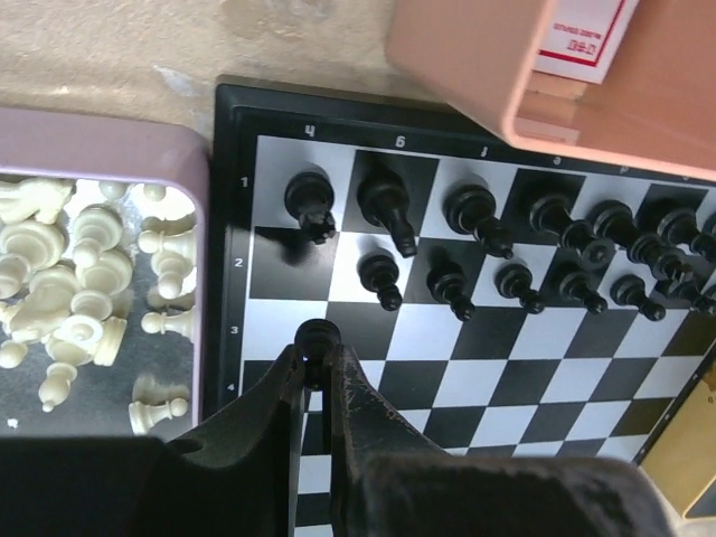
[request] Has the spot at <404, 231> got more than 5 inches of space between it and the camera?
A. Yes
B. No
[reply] A.
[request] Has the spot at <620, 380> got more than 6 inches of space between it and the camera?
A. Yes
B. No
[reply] A.
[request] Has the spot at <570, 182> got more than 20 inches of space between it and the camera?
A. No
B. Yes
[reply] A.
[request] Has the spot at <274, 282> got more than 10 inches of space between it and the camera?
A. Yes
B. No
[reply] B.
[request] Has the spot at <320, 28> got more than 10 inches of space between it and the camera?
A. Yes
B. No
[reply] B.
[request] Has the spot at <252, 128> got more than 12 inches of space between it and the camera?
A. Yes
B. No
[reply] B.
